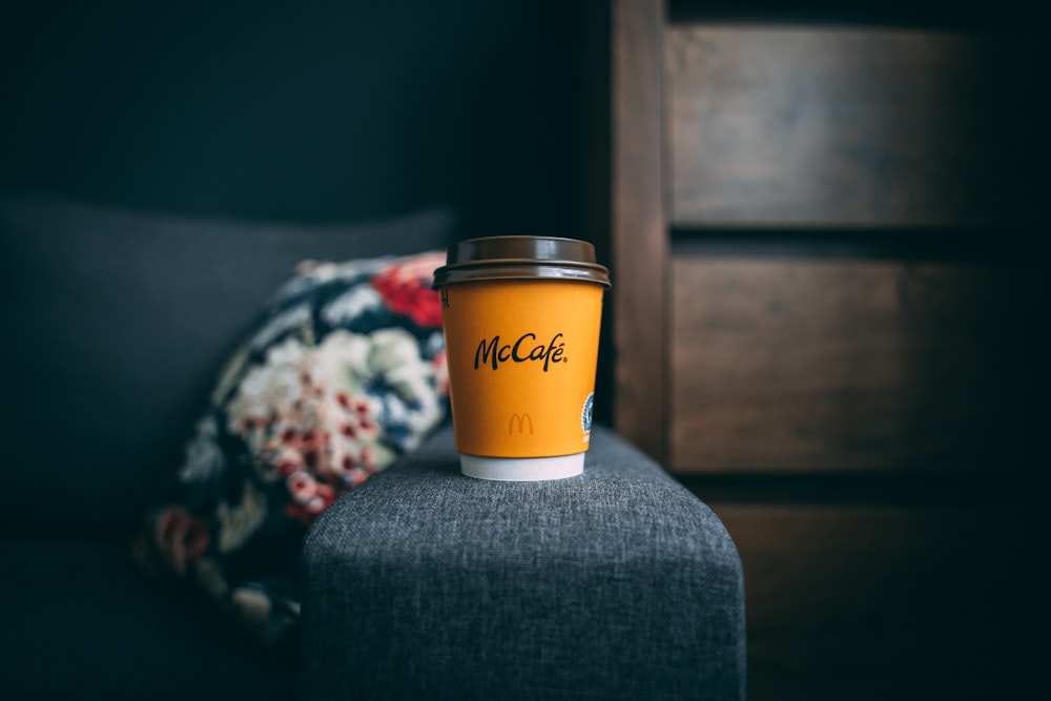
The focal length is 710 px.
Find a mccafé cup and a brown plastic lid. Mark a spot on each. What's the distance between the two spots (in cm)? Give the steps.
Mccafé cup: at (522, 352), depth ≈ 36.8 cm
Brown plastic lid: at (520, 260), depth ≈ 35.6 cm
Difference across the image ≈ 4.7 cm
Depth difference = 36.8 − 35.6 = 1.2 cm
Straight-line distance = √(difference across the image² + depth difference²) = √(4.7² + 1.2²) = 4.9 cm
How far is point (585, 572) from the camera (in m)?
0.303
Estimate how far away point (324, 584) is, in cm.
30.5
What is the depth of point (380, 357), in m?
0.513
